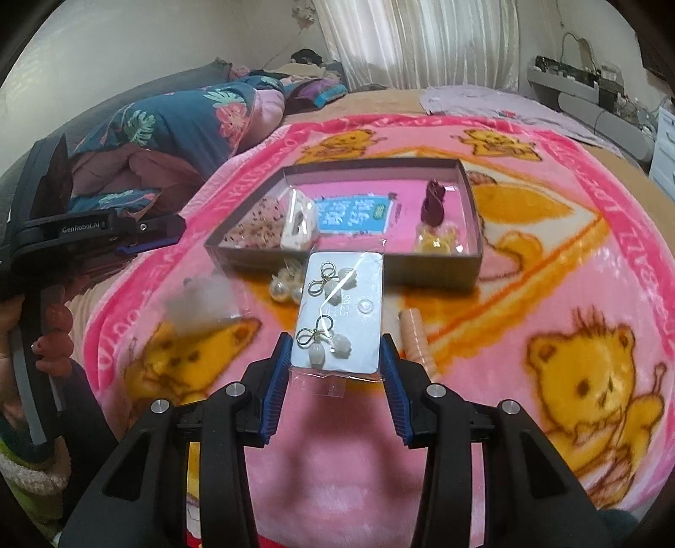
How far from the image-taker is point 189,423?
0.204ft

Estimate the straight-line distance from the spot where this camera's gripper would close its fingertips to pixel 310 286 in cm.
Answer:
3.4

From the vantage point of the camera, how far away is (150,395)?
0.190 meters

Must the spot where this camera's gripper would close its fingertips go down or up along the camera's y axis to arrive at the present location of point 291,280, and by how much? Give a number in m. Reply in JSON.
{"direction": "up", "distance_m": 0.033}

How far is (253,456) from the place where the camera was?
145 millimetres

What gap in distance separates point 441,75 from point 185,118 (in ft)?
8.363

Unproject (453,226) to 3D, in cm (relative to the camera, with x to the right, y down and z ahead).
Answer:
(12.5, -5.3, 24.9)

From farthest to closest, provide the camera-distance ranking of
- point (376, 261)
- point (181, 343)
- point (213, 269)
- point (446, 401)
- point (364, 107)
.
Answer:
point (364, 107), point (213, 269), point (181, 343), point (376, 261), point (446, 401)

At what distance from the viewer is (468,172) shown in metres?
0.363

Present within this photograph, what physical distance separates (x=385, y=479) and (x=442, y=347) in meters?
0.103

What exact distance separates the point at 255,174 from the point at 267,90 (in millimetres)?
726

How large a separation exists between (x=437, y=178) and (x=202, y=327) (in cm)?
37.4

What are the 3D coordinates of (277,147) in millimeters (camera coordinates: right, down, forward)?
(-157, -355, 637)

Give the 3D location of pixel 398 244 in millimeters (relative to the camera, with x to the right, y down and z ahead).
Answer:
(67, -34, 268)

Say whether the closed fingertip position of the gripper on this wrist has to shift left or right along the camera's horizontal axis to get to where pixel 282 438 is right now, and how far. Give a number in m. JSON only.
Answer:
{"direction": "left", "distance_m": 0.037}

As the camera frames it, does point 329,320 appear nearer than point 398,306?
Yes

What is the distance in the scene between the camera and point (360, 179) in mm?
399

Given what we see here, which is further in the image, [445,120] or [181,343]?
[445,120]

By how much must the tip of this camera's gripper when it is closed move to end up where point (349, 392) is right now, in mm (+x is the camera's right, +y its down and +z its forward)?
(9, 43, 37)

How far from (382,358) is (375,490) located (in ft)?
0.321

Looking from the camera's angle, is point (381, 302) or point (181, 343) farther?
point (181, 343)

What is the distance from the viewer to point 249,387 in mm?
78

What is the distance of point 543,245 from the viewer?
22.1cm

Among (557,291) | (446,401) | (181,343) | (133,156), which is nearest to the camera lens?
(446,401)

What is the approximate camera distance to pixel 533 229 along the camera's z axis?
9.48 inches

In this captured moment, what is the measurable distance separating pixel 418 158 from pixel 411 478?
0.389 m

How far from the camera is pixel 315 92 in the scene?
112.0cm
